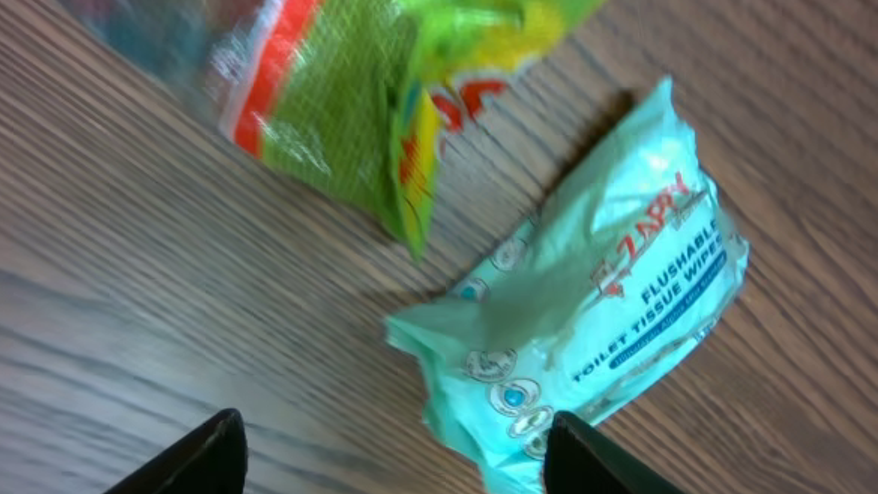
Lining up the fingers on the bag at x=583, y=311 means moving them 2.0 inches to the right and 0.2 inches up.
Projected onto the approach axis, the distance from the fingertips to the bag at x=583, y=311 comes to 1.5 inches.
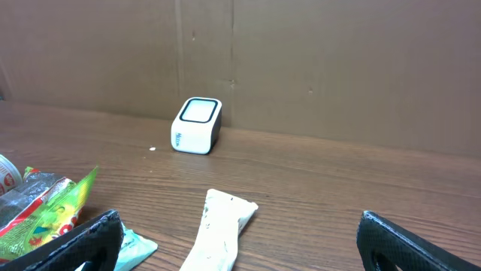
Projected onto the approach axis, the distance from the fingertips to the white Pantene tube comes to 7.4 inches.
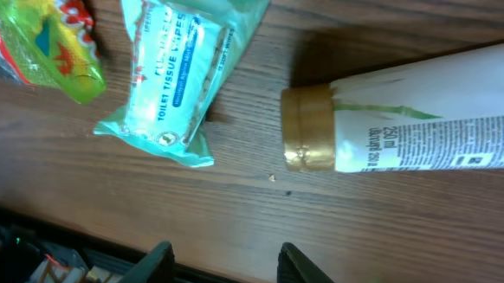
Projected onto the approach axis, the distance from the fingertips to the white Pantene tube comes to 1.9 inches.
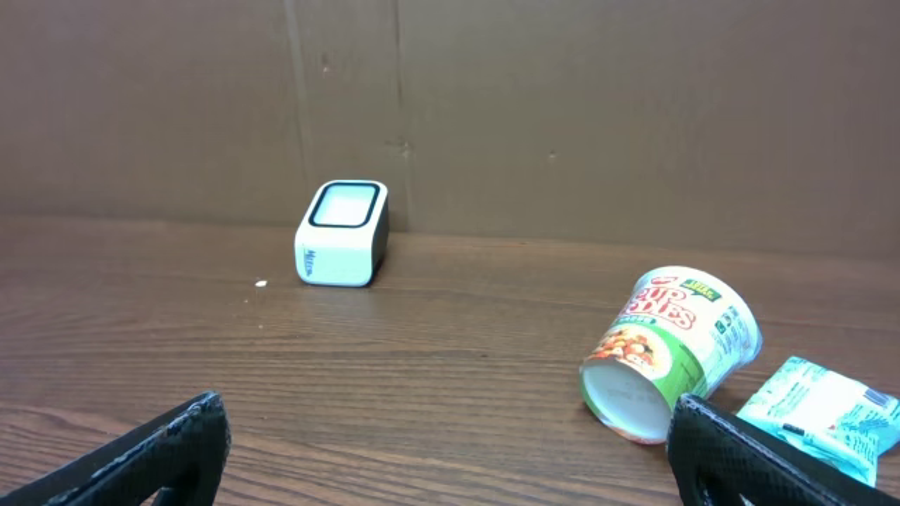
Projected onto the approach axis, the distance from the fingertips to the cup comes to 7.0 inches.
